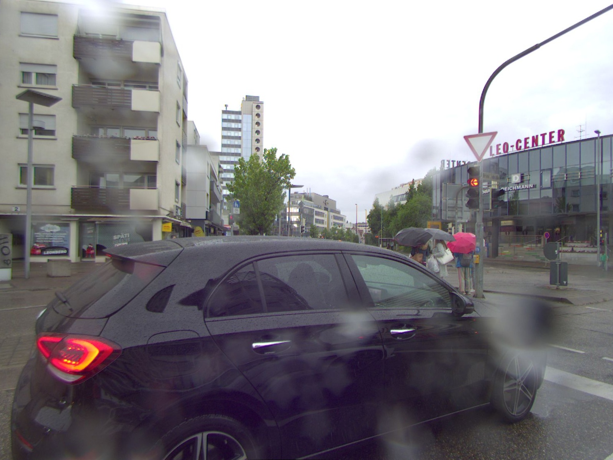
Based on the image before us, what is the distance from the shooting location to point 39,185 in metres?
20.8

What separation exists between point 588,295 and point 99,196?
2231 cm

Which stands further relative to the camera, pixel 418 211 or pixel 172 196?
pixel 418 211

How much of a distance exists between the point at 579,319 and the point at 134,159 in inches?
889

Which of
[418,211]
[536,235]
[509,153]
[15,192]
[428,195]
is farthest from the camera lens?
[428,195]

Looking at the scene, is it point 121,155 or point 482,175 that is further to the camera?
point 121,155

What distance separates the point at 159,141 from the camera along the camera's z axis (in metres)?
22.0

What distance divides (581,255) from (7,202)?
47.9 metres

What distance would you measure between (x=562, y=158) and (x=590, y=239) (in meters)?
8.49

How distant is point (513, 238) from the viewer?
50036 mm

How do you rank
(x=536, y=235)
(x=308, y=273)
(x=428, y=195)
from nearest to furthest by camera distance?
(x=308, y=273) < (x=536, y=235) < (x=428, y=195)

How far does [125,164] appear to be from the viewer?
23.0m

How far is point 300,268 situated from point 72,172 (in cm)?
2268

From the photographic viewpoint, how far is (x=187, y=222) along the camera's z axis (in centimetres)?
2590

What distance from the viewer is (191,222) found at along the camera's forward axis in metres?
28.3

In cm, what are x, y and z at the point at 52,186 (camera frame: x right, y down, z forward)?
(-1442, -237, 2087)

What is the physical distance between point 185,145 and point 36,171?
11.0 metres

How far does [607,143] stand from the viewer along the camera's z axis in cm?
3707

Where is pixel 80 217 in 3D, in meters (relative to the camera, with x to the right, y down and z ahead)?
(-13.33, -0.69, 21.72)

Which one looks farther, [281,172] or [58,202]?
[281,172]

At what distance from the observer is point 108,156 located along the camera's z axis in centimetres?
2189

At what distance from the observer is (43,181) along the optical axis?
20880 millimetres

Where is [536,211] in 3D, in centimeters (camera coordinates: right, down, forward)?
(2520, -201, 4248)
